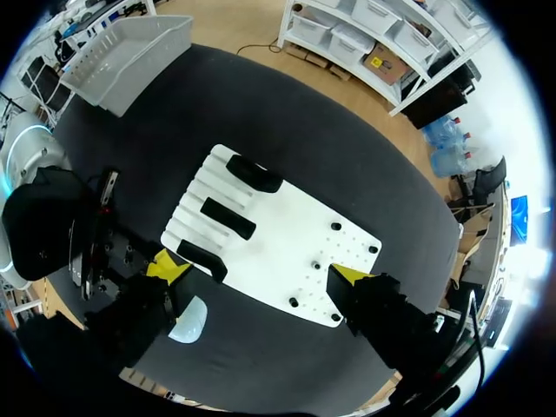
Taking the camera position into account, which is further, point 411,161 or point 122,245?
point 411,161

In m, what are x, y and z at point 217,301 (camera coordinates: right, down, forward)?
(-0.068, 0.137, 0.221)

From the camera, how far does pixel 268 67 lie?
0.887 ft

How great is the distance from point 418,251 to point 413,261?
0.02 m

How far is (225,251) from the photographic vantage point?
22.4 centimetres

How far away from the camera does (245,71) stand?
0.862ft

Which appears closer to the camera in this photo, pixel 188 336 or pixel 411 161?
pixel 188 336

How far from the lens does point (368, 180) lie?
0.875ft

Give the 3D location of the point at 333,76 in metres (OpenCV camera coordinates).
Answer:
(0.543, -1.044, 1.179)

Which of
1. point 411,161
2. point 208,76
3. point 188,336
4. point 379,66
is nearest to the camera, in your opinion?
point 188,336

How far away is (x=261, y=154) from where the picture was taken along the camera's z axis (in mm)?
249

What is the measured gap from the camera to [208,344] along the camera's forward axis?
21.0 centimetres

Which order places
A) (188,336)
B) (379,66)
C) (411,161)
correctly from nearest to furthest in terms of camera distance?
(188,336) → (379,66) → (411,161)

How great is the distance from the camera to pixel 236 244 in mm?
226

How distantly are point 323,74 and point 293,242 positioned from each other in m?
1.50

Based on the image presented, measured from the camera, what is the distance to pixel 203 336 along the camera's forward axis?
0.21 m

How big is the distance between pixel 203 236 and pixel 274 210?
9.8 cm

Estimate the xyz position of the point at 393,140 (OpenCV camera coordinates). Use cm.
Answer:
(103.4, -50.9, 117.7)

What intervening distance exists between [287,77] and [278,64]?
121.4 centimetres

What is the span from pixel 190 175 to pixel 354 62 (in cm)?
146.0

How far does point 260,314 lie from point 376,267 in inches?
7.90

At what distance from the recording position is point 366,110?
3.852 feet
